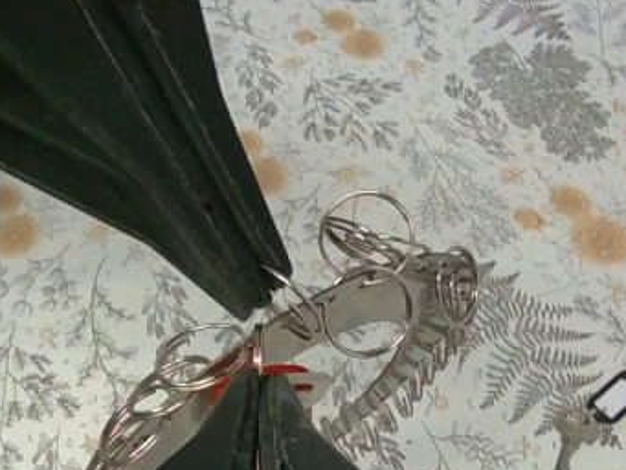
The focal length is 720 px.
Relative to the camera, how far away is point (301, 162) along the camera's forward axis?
598 mm

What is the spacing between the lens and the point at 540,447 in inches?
18.05

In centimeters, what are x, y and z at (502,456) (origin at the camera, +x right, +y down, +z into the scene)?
(12.0, 14.1, 45.5)

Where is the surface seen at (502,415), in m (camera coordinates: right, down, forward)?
(0.124, 0.119, 0.471)

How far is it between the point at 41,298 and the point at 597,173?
17.52 inches

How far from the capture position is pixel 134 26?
12.3cm

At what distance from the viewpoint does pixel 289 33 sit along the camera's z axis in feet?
2.271

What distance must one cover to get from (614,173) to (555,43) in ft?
0.515

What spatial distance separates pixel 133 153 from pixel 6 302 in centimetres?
43.9

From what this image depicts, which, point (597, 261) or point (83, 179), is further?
point (597, 261)

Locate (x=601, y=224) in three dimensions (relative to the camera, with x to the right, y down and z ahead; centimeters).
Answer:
(21.9, -0.7, 56.5)

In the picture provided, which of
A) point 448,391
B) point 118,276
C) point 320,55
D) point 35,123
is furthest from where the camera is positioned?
point 320,55

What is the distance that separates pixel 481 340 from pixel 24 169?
40.0cm

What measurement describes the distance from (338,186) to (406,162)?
0.201 ft

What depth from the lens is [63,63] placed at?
116mm

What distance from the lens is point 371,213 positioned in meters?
0.568

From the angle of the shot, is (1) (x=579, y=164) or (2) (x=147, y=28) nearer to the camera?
(2) (x=147, y=28)

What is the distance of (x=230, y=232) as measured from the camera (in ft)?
0.470

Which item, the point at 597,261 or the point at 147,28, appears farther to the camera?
the point at 597,261

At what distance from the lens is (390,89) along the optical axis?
2.131 ft

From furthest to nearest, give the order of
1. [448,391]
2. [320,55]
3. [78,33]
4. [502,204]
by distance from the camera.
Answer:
[320,55], [502,204], [448,391], [78,33]

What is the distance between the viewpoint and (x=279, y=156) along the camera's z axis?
601mm

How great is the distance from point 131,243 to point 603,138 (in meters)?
0.395
